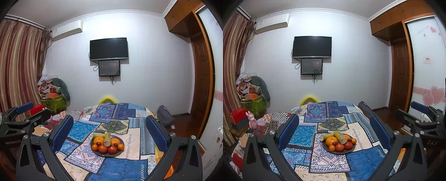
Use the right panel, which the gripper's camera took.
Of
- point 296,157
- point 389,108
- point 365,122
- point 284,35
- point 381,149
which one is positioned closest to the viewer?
point 296,157

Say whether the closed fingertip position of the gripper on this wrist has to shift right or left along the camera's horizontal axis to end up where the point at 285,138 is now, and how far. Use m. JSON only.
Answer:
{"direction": "left", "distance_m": 0.055}

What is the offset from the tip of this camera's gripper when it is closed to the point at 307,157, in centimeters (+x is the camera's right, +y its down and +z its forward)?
(-12.8, 28.5, 16.5)

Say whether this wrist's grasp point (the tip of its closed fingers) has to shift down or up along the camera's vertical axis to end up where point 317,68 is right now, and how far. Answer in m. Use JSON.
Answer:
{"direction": "up", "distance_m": 0.423}

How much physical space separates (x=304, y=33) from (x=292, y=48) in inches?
15.72

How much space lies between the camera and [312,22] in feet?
4.383

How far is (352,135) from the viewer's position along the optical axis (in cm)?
49.7

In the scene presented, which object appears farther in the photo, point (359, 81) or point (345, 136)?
point (359, 81)

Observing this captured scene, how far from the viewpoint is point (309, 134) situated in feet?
1.629

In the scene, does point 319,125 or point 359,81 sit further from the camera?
point 359,81

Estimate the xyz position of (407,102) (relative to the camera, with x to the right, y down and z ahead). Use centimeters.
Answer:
(117.8, 20.2, 101.0)

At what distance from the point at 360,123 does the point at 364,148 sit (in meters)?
0.268

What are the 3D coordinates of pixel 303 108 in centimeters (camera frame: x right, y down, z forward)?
(-32.9, 19.3, 85.6)

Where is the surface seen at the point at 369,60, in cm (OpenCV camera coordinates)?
(83.3, -70.0, 181.2)

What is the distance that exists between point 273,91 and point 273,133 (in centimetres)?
176.7

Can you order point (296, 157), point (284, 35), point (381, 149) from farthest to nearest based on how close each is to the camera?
point (284, 35), point (381, 149), point (296, 157)

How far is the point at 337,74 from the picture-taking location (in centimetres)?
167.5

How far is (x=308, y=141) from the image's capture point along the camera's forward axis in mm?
423

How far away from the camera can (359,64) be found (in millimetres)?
1762

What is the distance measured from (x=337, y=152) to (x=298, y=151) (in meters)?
0.205

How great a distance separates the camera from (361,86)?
1864 mm

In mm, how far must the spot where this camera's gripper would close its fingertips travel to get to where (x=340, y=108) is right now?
764

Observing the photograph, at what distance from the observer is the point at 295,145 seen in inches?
14.60

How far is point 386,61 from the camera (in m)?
1.951

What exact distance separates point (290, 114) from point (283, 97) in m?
0.714

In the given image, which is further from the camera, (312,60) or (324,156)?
(312,60)

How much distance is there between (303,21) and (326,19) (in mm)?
520
